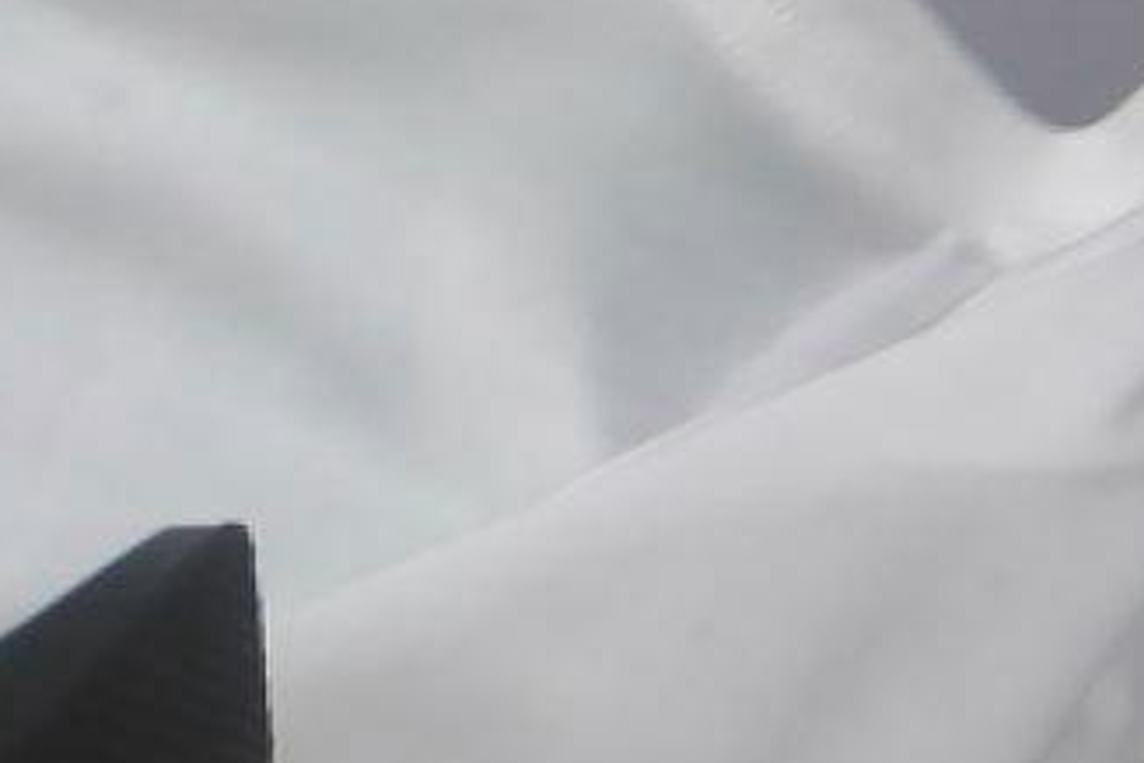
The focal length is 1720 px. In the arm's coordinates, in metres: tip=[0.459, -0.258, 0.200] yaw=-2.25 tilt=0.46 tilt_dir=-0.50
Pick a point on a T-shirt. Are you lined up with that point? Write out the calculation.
T-shirt: at (725, 491)
Where the gripper would land: (879, 502)
Gap right in the image ≈ -0.022 m
Gap up in the image ≈ 0.002 m
Image right, in the arm's axes = (cos(yaw), sin(yaw)) = (cos(-2.25), sin(-2.25)) = (-0.628, -0.778)
Image up, in the arm's axes = (-sin(yaw), cos(yaw)) = (0.778, -0.628)
Move = gap right * image right + gap up * image up = -0.022 * (-0.628, -0.778) + 0.002 * (0.778, -0.628) = (0.015, 0.016) m
New position = tip + move = (0.459, -0.258) + (0.015, 0.016) = (0.474, -0.242) m
Length of the move = sqrt(0.015^2 + 0.016^2) = 0.022 m
Lined up (within 0.02 m)? 0.022 >= 0.02, so no
